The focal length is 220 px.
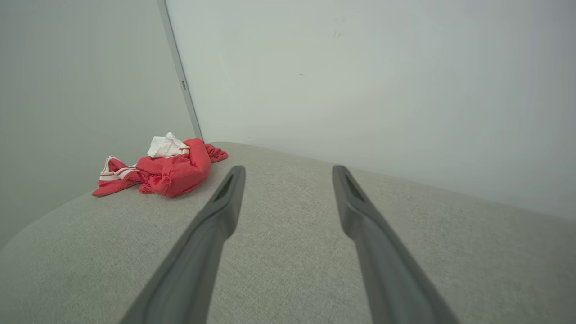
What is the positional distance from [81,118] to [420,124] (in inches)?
40.10

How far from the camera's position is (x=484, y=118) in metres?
0.421

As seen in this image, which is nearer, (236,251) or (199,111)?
(236,251)

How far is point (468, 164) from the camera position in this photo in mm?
469

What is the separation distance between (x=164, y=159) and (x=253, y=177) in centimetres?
17.9

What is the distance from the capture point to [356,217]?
81 mm

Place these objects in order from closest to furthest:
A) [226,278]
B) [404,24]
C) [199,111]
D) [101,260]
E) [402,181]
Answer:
[226,278] < [101,260] < [402,181] < [404,24] < [199,111]

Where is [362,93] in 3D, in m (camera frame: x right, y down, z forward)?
(0.187, -0.163, 0.545)

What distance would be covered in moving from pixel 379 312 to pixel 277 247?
0.211 m

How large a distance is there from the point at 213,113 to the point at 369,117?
26.31 inches

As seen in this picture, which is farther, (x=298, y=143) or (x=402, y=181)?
(x=298, y=143)

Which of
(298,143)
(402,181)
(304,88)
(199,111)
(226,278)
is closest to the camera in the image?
(226,278)

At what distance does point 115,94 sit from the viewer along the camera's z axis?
0.776m

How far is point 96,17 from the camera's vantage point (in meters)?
0.683

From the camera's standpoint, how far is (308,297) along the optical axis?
0.204m

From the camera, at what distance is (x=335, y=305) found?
0.637 ft

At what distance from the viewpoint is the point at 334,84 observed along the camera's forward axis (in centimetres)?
57.9

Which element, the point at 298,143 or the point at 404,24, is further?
the point at 298,143

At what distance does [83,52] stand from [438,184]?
111.2 cm

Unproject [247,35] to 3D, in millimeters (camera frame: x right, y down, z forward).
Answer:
(-127, -390, 687)

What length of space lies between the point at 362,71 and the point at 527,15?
0.289 meters

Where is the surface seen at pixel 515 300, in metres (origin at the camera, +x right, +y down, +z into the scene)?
(0.199, 0.123, 0.178)

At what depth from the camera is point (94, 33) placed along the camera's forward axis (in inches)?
27.15
